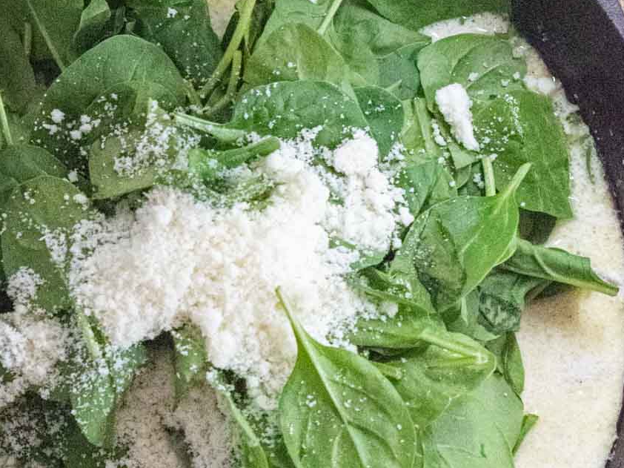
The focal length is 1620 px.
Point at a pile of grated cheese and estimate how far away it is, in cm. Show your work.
Pixel: (244, 259)
Edge pixels: (87, 309), (407, 209)
Size in pixels = √((407 − 87)² + (309 − 209)²) = 335 px
Actual size ≈ 10.0 cm
Depth = focal length × actual size / size in pixels = 1620 × 10.0 / 335 = 48.4 cm
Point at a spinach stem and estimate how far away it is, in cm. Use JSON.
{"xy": [239, 27], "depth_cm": 52.5}
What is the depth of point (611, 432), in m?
0.561
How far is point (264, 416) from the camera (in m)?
0.489
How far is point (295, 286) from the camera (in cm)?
47.9
